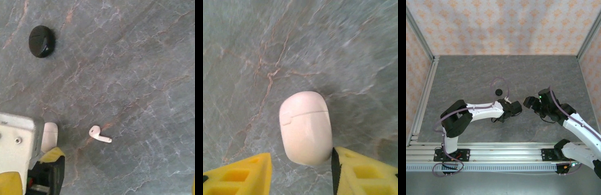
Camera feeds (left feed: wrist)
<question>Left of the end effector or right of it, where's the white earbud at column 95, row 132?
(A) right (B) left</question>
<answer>(B) left</answer>
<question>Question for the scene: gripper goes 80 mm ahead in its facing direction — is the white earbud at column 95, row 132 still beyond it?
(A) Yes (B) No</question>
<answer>(A) Yes</answer>
